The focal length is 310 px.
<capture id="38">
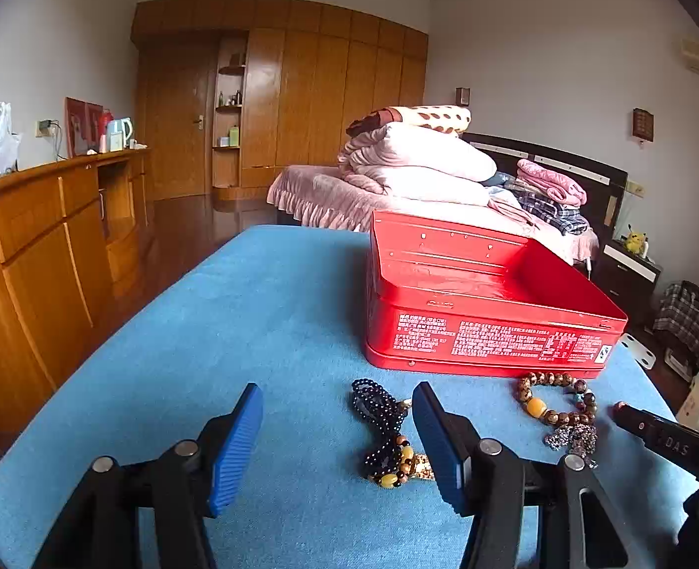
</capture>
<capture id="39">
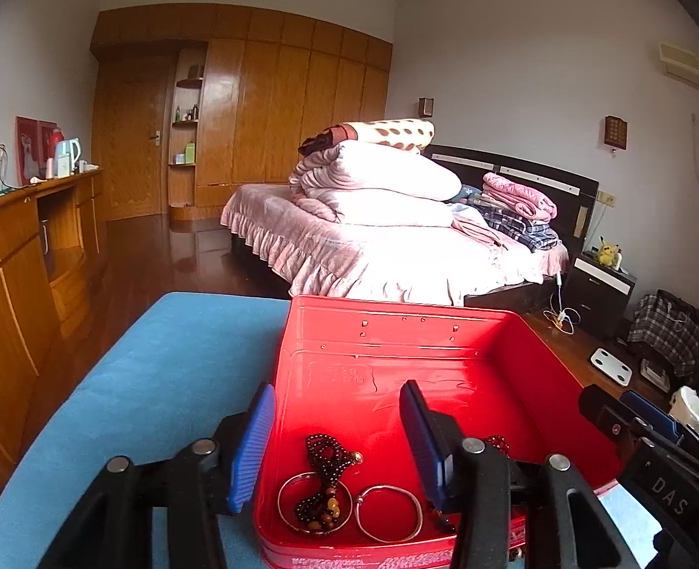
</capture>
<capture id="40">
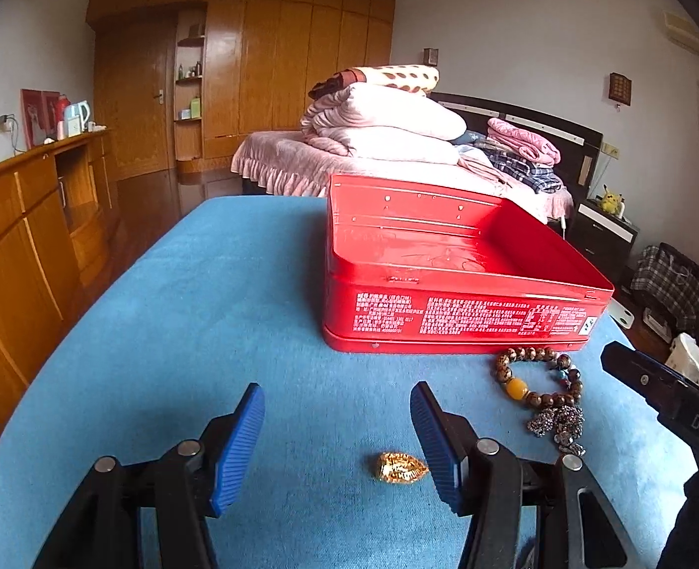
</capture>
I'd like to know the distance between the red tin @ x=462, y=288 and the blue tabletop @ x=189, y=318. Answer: Close to 20 cm.
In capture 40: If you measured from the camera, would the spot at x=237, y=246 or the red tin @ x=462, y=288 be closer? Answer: The red tin @ x=462, y=288, I think.
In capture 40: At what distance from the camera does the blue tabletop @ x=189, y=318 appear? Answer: About 21 cm from the camera.
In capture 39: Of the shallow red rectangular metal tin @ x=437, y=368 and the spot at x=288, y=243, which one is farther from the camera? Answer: The spot at x=288, y=243, I'd say.
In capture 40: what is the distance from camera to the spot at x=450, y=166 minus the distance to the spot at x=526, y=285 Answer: About 114 cm.
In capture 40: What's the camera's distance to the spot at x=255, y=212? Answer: I'd estimate 40 cm.
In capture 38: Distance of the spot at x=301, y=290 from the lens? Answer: That's 31 cm.
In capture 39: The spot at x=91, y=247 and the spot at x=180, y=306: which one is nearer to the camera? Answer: That would be the spot at x=180, y=306.
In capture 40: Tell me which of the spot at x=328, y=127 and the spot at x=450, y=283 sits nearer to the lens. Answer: The spot at x=450, y=283 is closer.
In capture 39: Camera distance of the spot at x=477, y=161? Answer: Maybe 257 cm.
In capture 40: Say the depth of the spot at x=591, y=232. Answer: Its depth is about 158 cm.
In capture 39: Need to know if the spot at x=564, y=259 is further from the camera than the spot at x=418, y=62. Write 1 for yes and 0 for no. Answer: 0
